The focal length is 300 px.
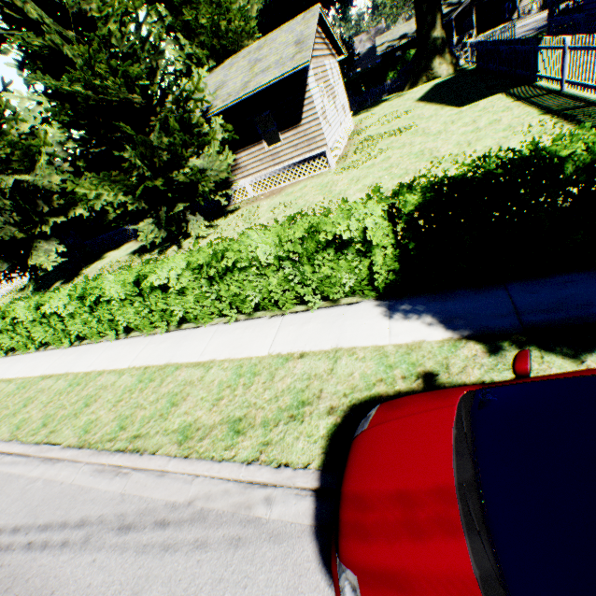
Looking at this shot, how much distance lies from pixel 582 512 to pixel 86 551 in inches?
216

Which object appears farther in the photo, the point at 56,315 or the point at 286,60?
the point at 286,60

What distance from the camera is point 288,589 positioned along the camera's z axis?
9.50 ft

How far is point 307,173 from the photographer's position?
663 inches

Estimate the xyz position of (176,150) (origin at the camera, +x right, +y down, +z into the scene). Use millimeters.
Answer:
(-5052, -6091, 12373)

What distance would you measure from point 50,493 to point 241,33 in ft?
73.5

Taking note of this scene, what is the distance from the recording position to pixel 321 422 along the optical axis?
405 cm

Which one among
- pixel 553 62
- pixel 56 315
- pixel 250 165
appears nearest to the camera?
pixel 56 315

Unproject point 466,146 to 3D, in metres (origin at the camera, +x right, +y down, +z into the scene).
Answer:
(5.90, -5.31, 10.46)

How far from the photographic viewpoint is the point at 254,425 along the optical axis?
175 inches

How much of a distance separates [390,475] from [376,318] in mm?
3116

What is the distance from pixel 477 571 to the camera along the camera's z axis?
5.76 feet

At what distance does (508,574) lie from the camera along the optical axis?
5.50ft

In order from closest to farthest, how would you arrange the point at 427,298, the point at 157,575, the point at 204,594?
1. the point at 204,594
2. the point at 157,575
3. the point at 427,298

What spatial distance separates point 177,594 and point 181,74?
80.3 feet

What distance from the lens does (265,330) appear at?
247 inches

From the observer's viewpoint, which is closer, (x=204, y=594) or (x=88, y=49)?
(x=204, y=594)

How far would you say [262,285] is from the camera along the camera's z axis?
20.3 feet

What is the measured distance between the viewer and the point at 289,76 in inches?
526

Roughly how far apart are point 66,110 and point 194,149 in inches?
180

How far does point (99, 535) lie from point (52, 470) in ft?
7.64

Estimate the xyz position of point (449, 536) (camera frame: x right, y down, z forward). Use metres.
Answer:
(0.98, 1.54, 1.93)
